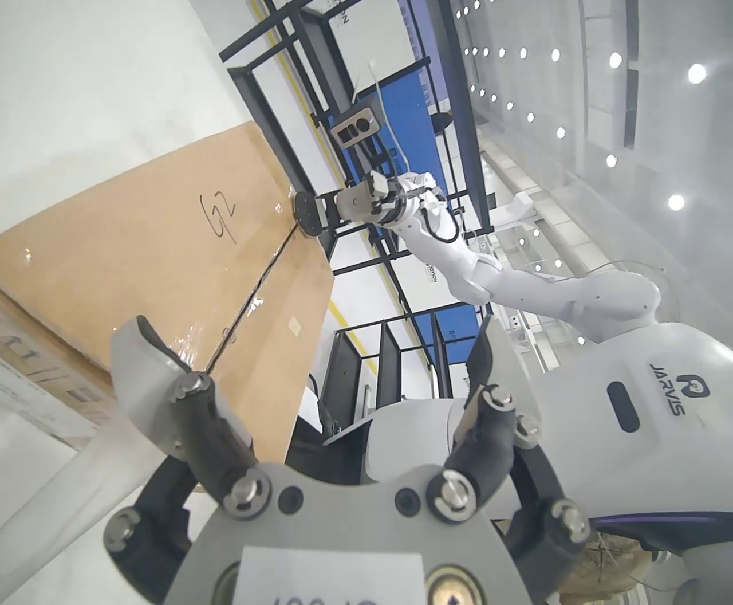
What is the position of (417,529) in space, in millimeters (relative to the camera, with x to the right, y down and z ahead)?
(15, 48, 58)

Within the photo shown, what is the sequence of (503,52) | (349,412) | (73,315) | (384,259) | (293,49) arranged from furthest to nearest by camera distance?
(503,52)
(293,49)
(349,412)
(384,259)
(73,315)

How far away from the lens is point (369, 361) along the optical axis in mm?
2361

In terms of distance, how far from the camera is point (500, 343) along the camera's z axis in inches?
4.18

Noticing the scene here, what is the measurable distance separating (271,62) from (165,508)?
2.998 m

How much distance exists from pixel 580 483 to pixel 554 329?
17.130 feet

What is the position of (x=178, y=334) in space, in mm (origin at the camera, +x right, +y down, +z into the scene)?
(-111, 17, 174)

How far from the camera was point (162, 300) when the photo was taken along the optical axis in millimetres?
168

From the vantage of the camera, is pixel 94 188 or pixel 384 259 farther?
pixel 384 259

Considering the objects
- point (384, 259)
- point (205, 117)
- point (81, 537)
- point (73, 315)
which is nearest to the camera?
point (73, 315)

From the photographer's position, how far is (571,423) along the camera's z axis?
1.220 ft

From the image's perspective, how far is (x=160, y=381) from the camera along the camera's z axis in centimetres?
8.1

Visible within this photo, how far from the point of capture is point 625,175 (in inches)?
161.12

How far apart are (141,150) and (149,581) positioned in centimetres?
45.9

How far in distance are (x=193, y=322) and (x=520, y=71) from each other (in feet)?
24.419

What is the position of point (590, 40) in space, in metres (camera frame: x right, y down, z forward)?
(3.634, -4.046, 3.605)

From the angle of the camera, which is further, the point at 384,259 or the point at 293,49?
the point at 293,49

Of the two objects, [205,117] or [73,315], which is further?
[205,117]

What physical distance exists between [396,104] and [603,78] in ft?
13.247

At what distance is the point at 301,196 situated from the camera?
13.97 inches

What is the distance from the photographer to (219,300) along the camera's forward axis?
0.211 m

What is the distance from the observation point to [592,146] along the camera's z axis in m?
4.564

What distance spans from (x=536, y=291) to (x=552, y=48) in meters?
6.456
